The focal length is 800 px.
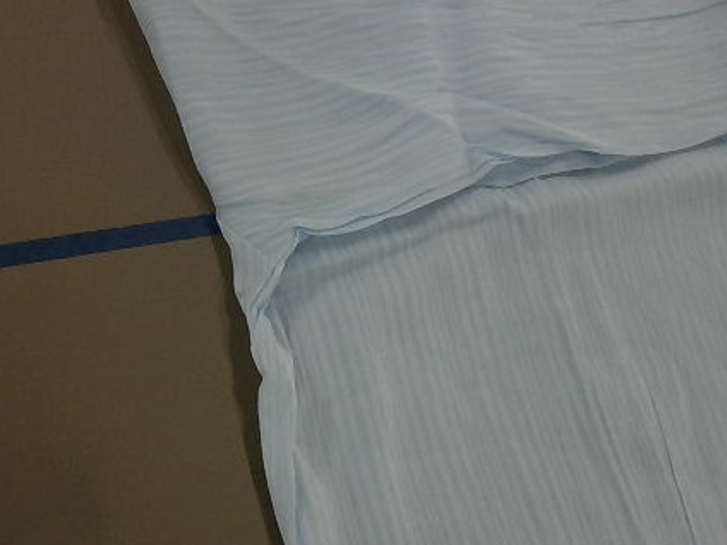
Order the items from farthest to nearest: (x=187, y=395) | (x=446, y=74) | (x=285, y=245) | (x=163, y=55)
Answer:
(x=446, y=74), (x=163, y=55), (x=285, y=245), (x=187, y=395)

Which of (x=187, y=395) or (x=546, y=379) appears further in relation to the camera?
(x=546, y=379)

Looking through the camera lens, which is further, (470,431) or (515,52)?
(515,52)

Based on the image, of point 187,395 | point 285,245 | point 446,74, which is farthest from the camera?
point 446,74

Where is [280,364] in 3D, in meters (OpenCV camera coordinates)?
(-0.034, 0.037, 0.320)

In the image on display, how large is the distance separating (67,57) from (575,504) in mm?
292

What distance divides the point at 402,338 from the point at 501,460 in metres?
0.066

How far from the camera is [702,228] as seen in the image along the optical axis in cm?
39.2

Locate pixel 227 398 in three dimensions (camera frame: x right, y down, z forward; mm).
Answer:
(-55, 51, 318)

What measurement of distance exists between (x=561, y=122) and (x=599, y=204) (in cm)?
4.3

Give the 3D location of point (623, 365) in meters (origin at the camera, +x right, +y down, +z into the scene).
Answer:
(0.115, 0.042, 0.359)

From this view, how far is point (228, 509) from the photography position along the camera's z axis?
0.999 ft

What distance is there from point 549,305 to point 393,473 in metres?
0.105

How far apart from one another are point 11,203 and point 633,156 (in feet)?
0.938

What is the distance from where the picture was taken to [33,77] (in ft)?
1.132

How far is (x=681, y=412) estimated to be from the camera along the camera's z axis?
0.357m

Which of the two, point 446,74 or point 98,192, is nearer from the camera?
point 98,192

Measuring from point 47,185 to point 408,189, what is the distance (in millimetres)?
156

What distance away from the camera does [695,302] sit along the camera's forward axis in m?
0.377

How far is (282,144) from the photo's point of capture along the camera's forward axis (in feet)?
1.173

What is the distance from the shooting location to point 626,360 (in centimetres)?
36.0

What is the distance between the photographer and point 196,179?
13.66 inches

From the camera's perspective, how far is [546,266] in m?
0.367
